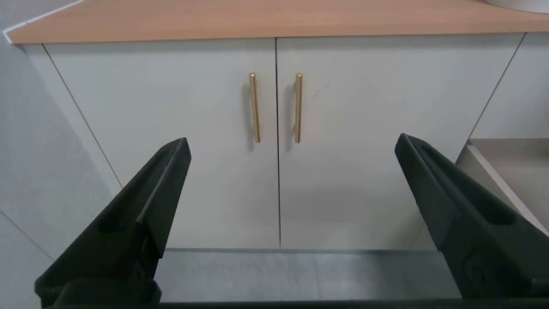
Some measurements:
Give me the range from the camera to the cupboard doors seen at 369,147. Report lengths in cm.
It's about 61.6 cm away.
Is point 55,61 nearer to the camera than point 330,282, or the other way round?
It looks like point 55,61 is nearer.
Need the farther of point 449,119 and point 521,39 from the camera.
It would be point 449,119.
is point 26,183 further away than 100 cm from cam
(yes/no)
No.
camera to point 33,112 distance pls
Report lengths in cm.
It's about 50.5 cm away.
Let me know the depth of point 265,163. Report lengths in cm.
Estimated at 65.8 cm.
